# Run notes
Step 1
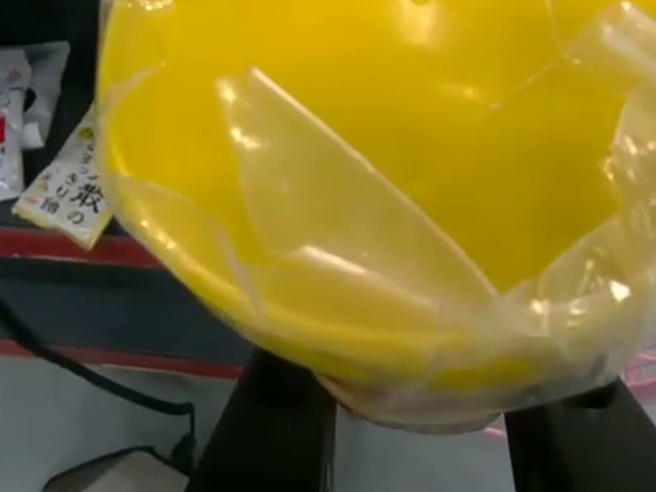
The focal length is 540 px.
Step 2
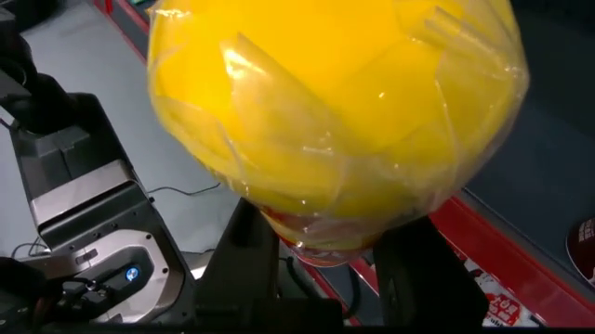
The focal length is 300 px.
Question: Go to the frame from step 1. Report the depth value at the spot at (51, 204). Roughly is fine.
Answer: ~0.69 meters

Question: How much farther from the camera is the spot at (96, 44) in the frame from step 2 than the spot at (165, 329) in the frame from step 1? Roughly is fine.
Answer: 0.81 meters

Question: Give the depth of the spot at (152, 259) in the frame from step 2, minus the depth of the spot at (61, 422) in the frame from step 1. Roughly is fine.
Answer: -0.65 meters

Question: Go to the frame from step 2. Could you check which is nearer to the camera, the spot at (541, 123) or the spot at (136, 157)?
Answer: The spot at (541, 123)

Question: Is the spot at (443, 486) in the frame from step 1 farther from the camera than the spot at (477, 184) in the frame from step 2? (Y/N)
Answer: Y

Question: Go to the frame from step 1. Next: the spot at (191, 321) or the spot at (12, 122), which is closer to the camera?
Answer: The spot at (12, 122)

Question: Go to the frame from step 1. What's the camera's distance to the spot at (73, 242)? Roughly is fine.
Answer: ~0.70 meters

